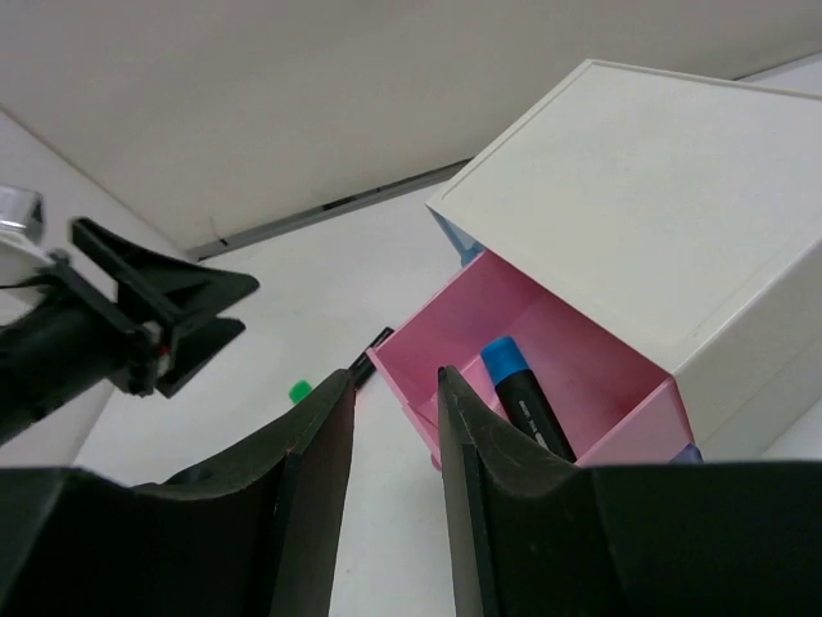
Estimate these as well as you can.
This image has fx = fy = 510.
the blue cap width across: 24 mm
